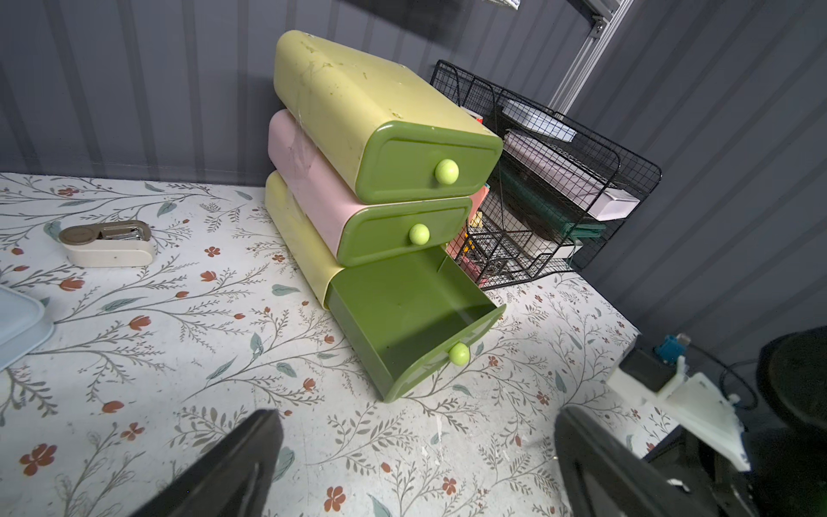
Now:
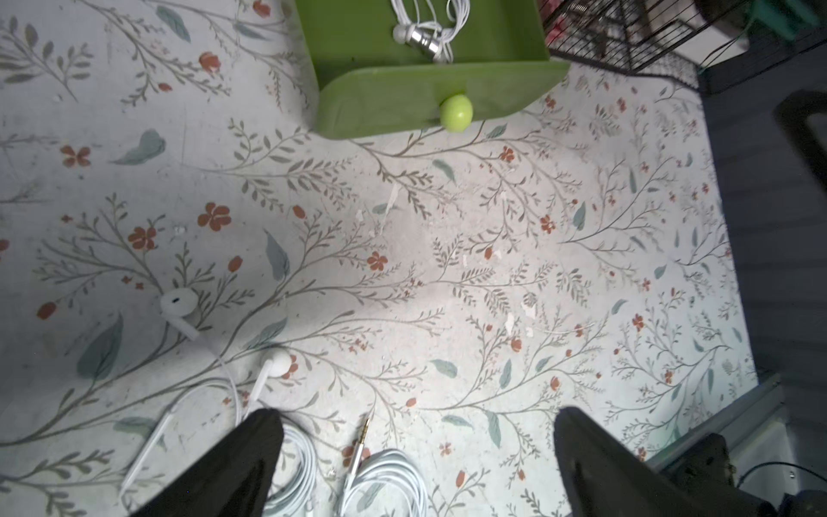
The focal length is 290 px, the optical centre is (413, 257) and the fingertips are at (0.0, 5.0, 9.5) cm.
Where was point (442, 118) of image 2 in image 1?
[450, 359]
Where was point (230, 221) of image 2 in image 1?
[345, 497]
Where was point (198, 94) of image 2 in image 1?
[307, 408]
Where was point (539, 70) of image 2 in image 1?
[492, 314]
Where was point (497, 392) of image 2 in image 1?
out of view
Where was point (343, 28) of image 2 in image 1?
[375, 330]
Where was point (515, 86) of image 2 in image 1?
[482, 325]
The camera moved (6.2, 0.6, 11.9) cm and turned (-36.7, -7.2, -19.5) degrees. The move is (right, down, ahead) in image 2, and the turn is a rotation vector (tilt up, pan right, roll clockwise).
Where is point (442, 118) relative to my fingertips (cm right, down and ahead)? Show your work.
In image 1: (450, 359)
Lens distortion: small, but non-square pixels can throw off triangulation
Estimated depth ≈ 20.8 cm
Right of the camera ≈ 2.1 cm
Down from the camera ≈ -9.3 cm
From the fingertips = (right, down, depth) − fingertips = (2.1, -9.3, 20.8) − (0.0, 5.0, 9.5) = (2.1, -14.3, 11.3) cm
Between the fingers? no
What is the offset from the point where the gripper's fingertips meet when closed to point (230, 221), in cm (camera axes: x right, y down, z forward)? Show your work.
In image 1: (345, 497)
Lens distortion: small
Without the rotation = (345, 497) rotated by (36.7, 7.2, 19.5) degrees = (363, 251)
Shift in x = 363 − 230 = 133 px
Pixels from centre = 363 − 413 = -50 px
Depth = (focal length × move right − pixels from centre × move ahead) ÷ shift = (290 × 6.2 − (-50) × 11.9) ÷ 133 = (1798 − (-595)) ÷ 133 = 2393 ÷ 133 = 18.0 cm
Right of the camera = (x − centre x) × depth ÷ focal length = (230 − 413) × 18.0 ÷ 290 = -11.4 cm
Down from the camera = (y − centre y) × depth ÷ focal length = (221 − 257) × 18.0 ÷ 290 = -2.2 cm
From the fingertips = (right, down, depth) − fingertips = (-11.4, -2.2, 18.0) − (0.0, 5.0, 9.5) = (-11.4, -7.2, 8.5) cm
Between the fingers? no
